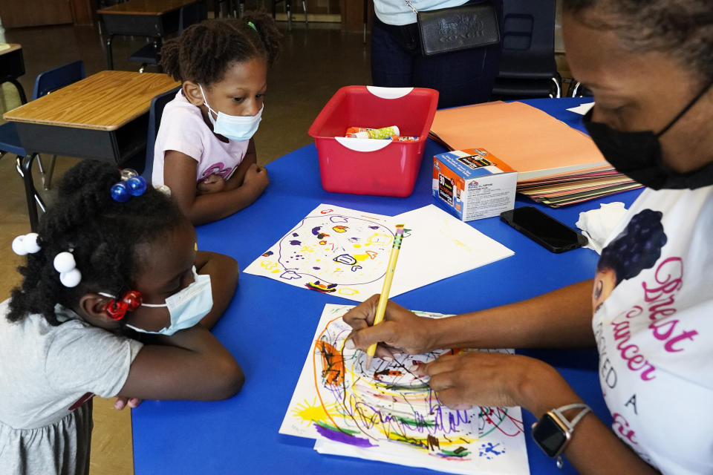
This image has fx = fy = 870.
<question>Give me the range from the camera to the white face mask at x=184, y=305.</question>
<answer>Around 102.7 cm</answer>
<question>I'm wondering whether the red plastic bin is less wide than 40 cm.</question>
<answer>Yes</answer>
<question>what length is the yellow pencil at x=385, y=288</question>
<answer>Around 17.0 cm</answer>
<question>How far from the camera would you say the black smartphone is?</question>
<answer>Around 128.7 cm</answer>
<question>What's the distance from my viewpoint to the yellow pencil at x=385, y=288?</question>
<answer>Around 100.6 cm</answer>
